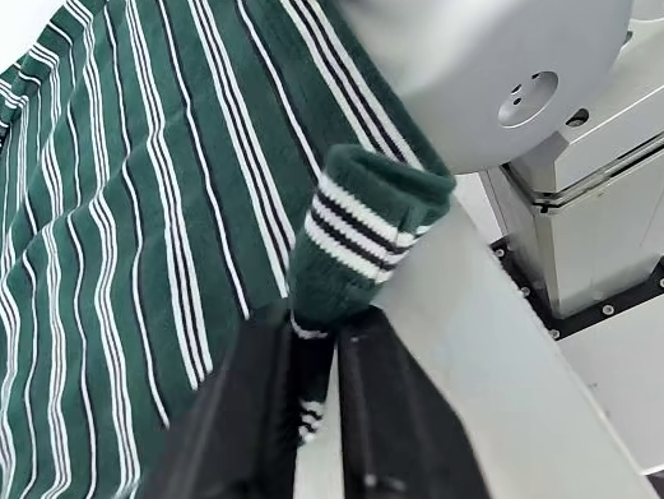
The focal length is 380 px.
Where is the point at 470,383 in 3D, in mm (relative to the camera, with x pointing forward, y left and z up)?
(109, -41, -39)

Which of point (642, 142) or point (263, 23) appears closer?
point (263, 23)

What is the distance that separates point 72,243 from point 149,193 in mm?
56

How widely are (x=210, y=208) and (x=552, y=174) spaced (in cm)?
18.5

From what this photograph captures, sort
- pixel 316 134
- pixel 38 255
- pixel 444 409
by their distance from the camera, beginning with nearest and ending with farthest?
pixel 444 409, pixel 316 134, pixel 38 255

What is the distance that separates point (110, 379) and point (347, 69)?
12.4 centimetres

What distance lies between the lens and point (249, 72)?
147 millimetres

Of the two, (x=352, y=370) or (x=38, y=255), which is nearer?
(x=352, y=370)

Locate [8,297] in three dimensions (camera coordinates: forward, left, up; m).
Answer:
(0.209, 0.177, -0.027)

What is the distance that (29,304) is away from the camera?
19.1cm

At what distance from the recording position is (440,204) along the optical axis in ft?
0.247

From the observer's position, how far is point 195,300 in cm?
12.2

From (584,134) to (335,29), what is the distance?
0.471 ft

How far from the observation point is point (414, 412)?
2.36 inches

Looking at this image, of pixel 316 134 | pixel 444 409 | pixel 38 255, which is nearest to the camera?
pixel 444 409

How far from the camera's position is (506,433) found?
102 mm

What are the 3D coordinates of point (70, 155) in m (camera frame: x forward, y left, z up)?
(0.237, 0.156, 0.056)

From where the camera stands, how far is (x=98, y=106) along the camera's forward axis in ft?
0.750

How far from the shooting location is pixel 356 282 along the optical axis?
71mm

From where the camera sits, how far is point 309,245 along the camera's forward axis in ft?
0.237

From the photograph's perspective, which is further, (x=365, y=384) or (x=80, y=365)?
(x=80, y=365)
